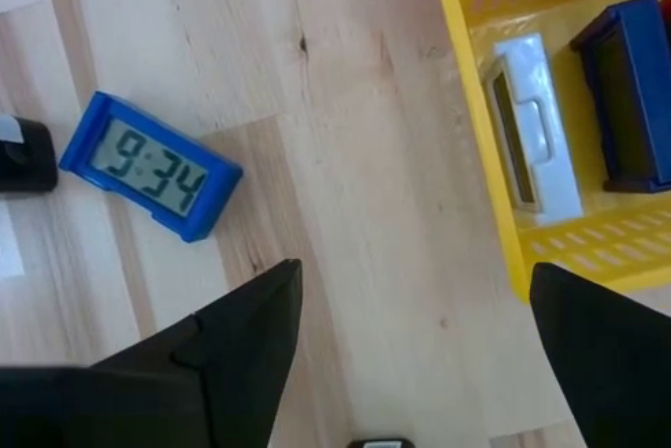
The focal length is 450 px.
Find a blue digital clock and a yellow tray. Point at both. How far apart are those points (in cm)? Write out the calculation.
Blue digital clock: pixel (151, 165), depth ≈ 17.7 cm
Yellow tray: pixel (596, 234), depth ≈ 16.4 cm
Offset in the image plane ≈ 17.3 cm
Depth offset = 17.7 − 16.4 = 1.3 cm
Distance = √(offset in the image plane² + depth offset²) = √(17.3² + 1.3²) = 17.3 cm
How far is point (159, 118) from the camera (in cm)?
18.9
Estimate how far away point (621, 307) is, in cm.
8.0
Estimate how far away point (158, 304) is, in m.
0.191
